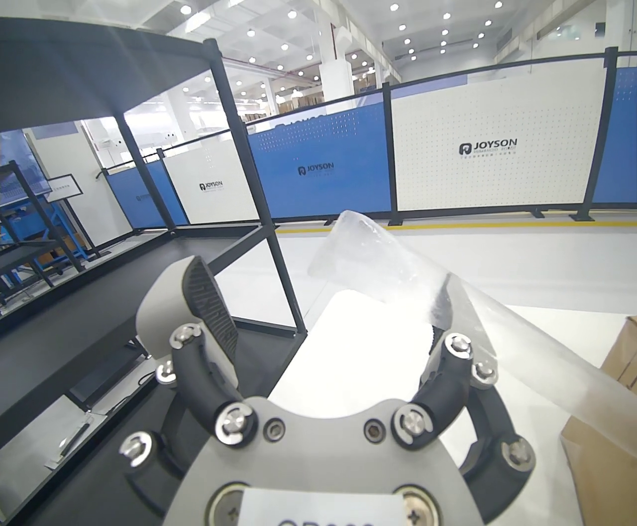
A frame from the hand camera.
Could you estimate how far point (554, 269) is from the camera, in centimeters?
134.0 cm

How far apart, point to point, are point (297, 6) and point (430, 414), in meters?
4.450 m

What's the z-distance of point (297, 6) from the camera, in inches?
113.9 in

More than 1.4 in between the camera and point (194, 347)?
yes

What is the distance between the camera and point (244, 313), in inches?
59.7 in

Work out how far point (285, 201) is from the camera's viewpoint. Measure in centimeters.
278.3 cm

